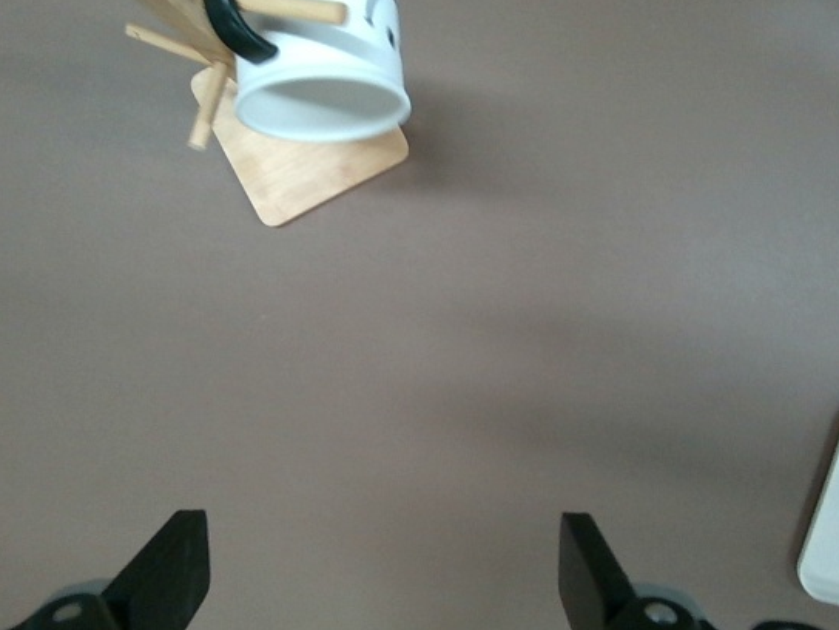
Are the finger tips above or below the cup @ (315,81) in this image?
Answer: below
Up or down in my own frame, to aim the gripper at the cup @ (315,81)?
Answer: up
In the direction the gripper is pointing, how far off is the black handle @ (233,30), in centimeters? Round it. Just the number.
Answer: 11
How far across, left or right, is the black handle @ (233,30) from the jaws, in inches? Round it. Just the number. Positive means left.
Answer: +3
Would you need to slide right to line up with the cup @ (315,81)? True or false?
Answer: false
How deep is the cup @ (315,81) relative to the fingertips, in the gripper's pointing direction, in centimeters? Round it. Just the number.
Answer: 15
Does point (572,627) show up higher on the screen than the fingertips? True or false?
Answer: false
